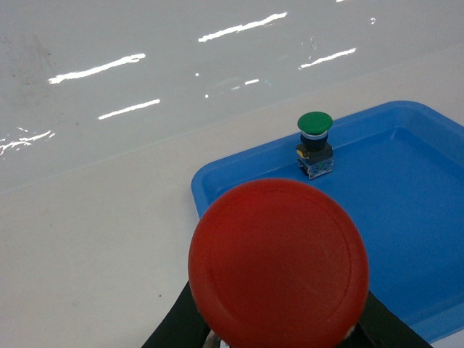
> Suppose a haze effect is added that grows stronger toward the bottom of the picture; which of the green-capped button at pixel x=315, y=122 or the red button at pixel x=279, y=270 looks hazier?
1: the red button 2: the green-capped button
1: the red button
> With y pointing up, when moving the mouse from the green-capped button at pixel x=315, y=122 to the red button at pixel x=279, y=270, is the vertical offset negative or positive?
1: positive 2: negative
2: negative
